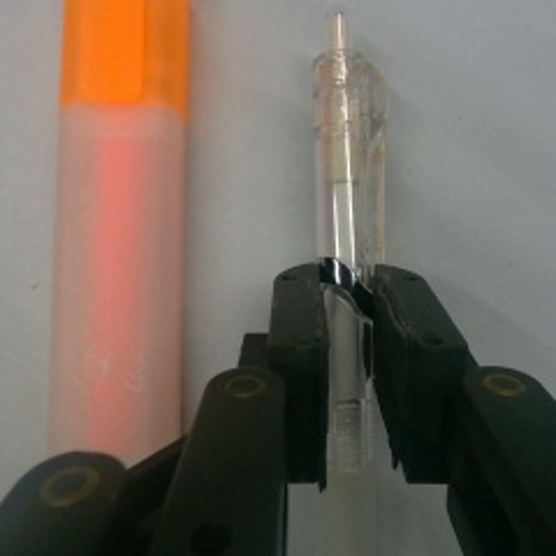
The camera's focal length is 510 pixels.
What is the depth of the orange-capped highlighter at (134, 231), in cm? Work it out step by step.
Real span ~ 2.6 cm
Endpoints: (56, 230), (181, 233)
Apparent span = sqrt((181 - 56)**2 + (233 - 230)**2) = 125 px
Distance from the camera = focal length * real span / apparent span = 510 * 2.6 / 125 = 10.6 cm
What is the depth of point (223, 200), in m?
0.118
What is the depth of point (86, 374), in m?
0.099
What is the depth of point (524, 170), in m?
0.120
